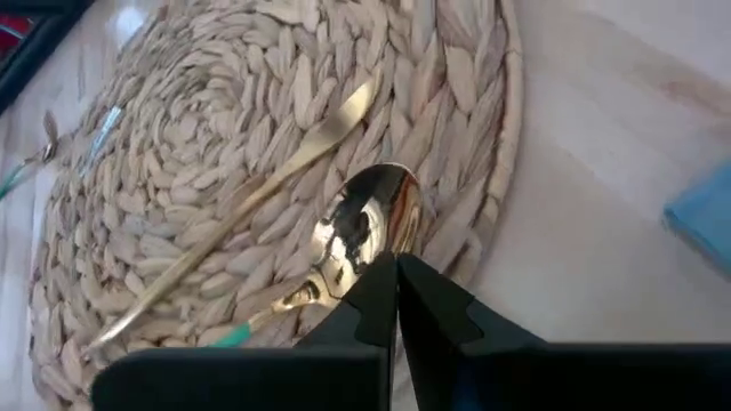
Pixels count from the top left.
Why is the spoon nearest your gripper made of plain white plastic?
It isn't; it's shiny and gold-coloured.

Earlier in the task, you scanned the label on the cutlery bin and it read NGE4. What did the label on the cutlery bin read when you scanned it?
NGE4

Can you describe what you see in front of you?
A round woven mat lies on a pale surface, with a shiny gold spoon and a long, slim gold utensil resting on it. Your black gripper is at the bottom of the view, close to the spoon. Part of something blue shows at the right edge, and a dark-edged object with some red is in the top left corner.

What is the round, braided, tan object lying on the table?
A woven placemat

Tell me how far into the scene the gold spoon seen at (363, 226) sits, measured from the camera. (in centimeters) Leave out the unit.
12.8

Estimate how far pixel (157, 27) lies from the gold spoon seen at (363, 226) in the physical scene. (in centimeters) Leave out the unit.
29.7

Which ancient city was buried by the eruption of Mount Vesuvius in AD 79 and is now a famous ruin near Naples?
Pompeii was buried by that eruption.

